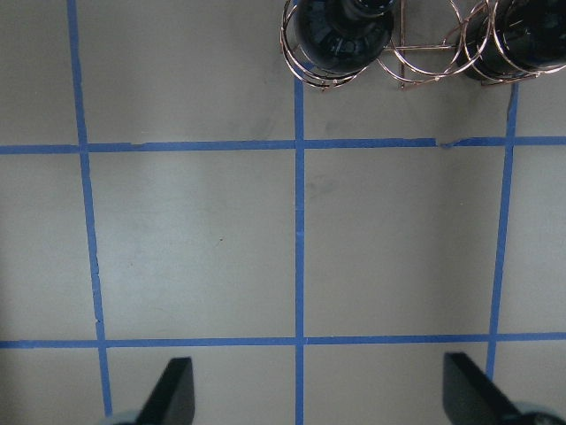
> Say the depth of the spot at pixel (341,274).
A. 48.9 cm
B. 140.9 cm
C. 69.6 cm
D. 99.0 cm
A.
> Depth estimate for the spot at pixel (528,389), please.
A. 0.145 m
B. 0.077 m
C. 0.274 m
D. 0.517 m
D.
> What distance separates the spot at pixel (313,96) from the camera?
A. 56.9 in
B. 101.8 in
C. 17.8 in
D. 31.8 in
C.
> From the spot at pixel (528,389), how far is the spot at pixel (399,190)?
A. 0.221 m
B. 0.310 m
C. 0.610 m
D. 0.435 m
B.
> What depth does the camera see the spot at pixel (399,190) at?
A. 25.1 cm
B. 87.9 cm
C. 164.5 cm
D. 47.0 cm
D.
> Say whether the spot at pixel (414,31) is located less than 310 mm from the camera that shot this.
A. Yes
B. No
B.
